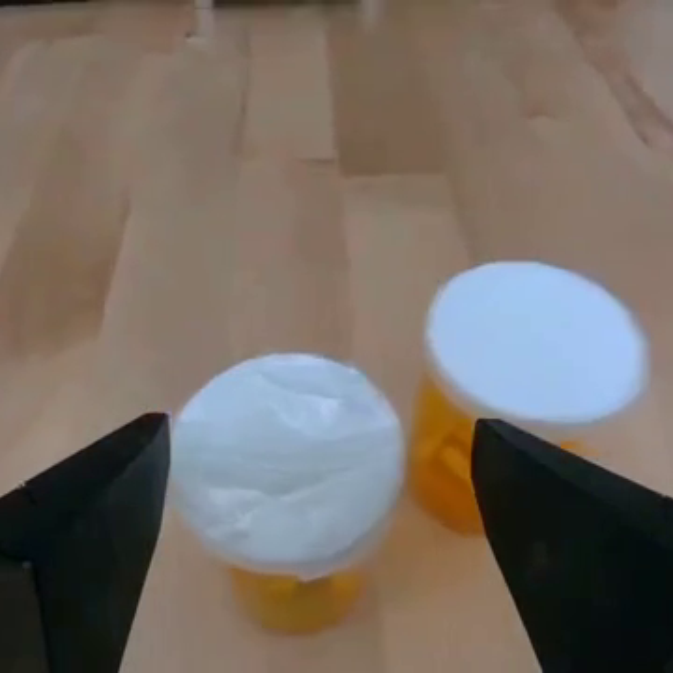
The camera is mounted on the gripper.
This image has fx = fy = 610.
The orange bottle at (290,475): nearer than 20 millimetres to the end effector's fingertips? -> Yes.
